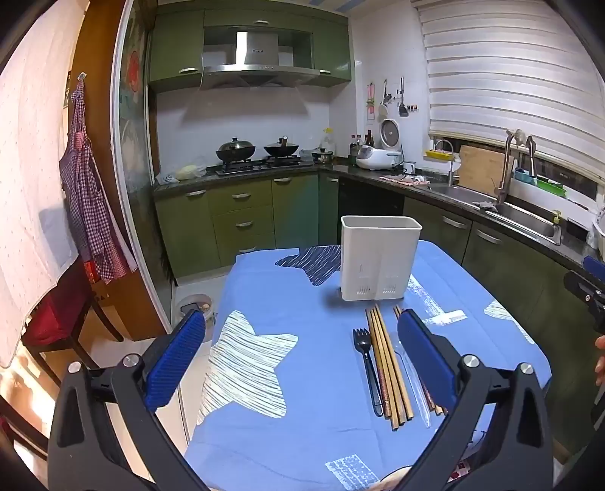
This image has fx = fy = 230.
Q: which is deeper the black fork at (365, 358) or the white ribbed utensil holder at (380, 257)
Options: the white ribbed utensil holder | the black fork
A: the white ribbed utensil holder
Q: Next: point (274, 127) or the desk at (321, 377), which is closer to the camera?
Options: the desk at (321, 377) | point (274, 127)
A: the desk at (321, 377)
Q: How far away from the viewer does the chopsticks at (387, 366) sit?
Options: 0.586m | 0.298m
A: 0.298m
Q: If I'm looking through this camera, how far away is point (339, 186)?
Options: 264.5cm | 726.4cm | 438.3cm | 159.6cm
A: 159.6cm
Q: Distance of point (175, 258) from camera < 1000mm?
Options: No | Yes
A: No
